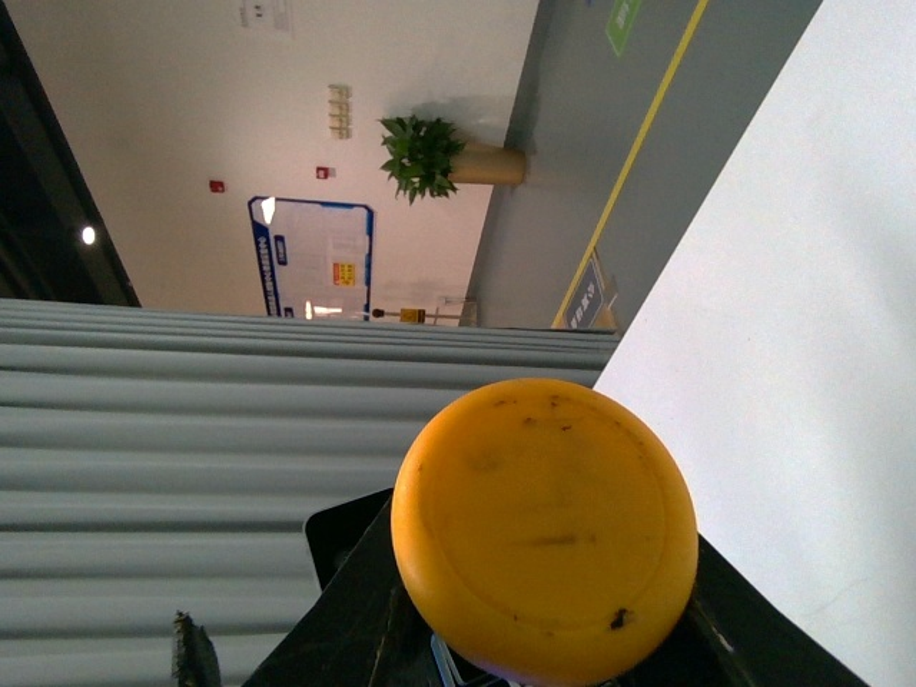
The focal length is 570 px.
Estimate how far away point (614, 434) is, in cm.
7.2
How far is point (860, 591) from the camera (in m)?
0.344
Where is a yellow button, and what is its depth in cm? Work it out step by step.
Pixel: (546, 525)
Endpoints: (392, 533), (696, 533)
Size in the image = 696 - 392 = 304 px
Actual size: about 3.7 cm
Depth = focal length * actual size / size in the image = 570 * 3.7 / 304 = 6.9 cm
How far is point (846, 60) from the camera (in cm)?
36.8
